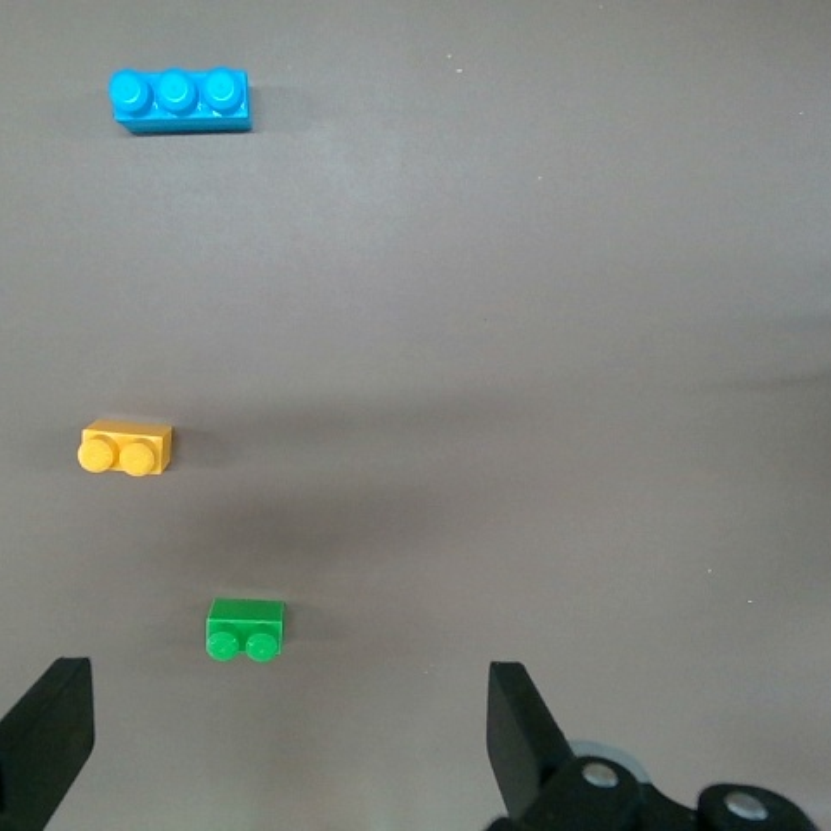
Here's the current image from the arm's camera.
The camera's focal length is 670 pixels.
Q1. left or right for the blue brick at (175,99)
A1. left

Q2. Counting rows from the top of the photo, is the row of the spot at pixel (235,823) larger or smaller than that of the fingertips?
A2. larger

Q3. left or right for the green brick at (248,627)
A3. left

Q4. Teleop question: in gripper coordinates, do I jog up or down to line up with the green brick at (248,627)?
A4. down

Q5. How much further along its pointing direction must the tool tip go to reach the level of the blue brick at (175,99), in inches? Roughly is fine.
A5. approximately 13 inches

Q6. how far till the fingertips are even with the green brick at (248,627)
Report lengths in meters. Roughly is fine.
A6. approximately 0.39 meters

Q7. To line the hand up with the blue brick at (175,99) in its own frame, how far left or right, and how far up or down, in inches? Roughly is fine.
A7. left by 4 inches; up by 10 inches

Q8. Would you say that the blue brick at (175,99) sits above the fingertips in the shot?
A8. yes

